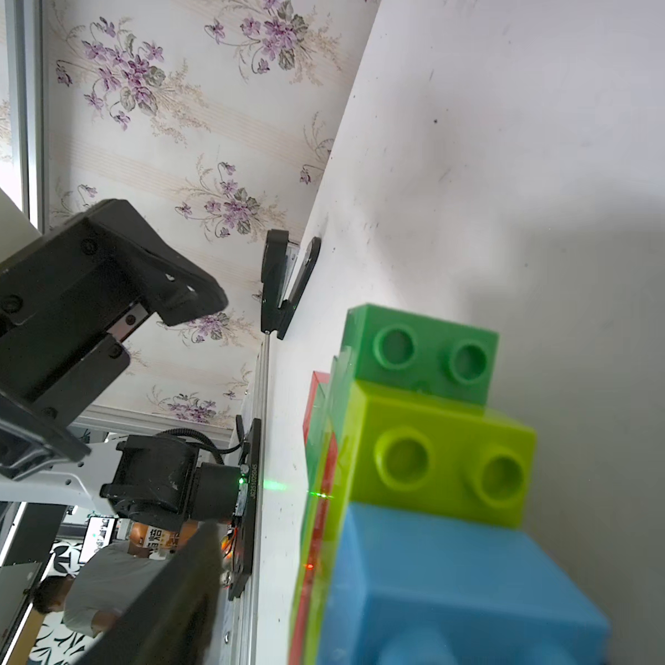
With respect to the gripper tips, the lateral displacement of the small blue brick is one inch right.
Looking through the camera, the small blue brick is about two inches away.
